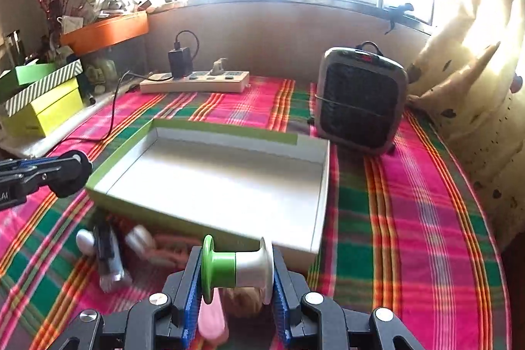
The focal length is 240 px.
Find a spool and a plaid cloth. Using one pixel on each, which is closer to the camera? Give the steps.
Spool: pixel (231, 270), depth ~ 9.6 cm
Plaid cloth: pixel (408, 244), depth ~ 18.2 cm
Compare the depths: 9.6 < 18.2
Closer: spool
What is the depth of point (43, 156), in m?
0.368
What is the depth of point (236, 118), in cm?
36.1
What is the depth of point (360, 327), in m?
0.062
